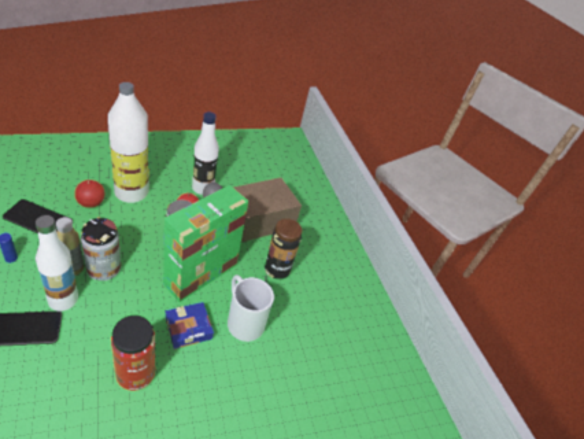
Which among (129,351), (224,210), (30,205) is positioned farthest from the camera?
(30,205)

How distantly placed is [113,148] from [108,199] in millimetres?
159

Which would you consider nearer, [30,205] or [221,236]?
[221,236]

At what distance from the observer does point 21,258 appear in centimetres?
96.5

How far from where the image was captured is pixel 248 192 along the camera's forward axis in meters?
1.14

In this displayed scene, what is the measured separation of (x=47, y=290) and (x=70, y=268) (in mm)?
67

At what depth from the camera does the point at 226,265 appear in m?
1.04

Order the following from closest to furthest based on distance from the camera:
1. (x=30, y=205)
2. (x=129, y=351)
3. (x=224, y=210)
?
(x=129, y=351) → (x=224, y=210) → (x=30, y=205)

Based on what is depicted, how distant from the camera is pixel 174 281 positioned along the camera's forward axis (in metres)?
0.95

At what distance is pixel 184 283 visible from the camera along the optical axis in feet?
3.09

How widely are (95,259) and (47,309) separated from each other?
5.38 inches

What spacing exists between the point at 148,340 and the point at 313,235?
557 millimetres

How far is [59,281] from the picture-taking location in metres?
0.84

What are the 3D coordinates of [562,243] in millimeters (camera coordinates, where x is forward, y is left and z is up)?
(2521, -1353, -116)

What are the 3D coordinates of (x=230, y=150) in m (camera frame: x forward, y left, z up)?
(1.377, 0.185, 0.209)

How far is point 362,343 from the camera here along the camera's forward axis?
1.01 meters

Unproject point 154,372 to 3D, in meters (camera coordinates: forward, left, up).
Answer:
(0.843, 0.254, -0.281)

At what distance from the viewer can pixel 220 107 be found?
2806mm

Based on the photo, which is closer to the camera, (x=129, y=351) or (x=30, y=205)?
(x=129, y=351)

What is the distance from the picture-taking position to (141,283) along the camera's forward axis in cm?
99.0

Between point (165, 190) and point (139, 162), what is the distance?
0.15 m

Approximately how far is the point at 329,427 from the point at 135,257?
538 mm

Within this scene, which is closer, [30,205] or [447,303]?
[447,303]
